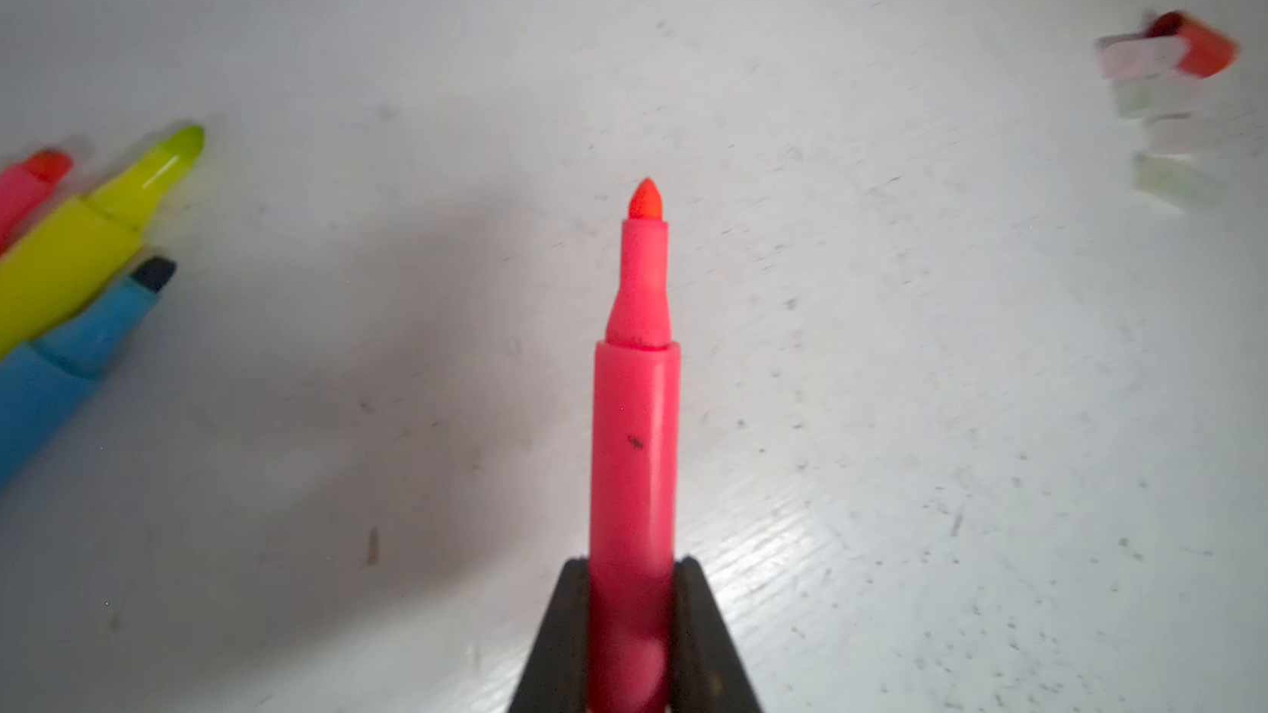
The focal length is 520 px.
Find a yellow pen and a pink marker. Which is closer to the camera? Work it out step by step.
Yellow pen: pixel (34, 288), depth: about 10.5 cm
Pink marker: pixel (638, 358), depth: about 8.1 cm
Compare the depths: 8.1 < 10.5
Closer to the camera: pink marker
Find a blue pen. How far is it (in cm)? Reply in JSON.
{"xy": [30, 396], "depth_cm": 10.1}
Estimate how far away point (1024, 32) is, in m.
0.22
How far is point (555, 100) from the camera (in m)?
0.15
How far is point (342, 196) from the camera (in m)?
0.14
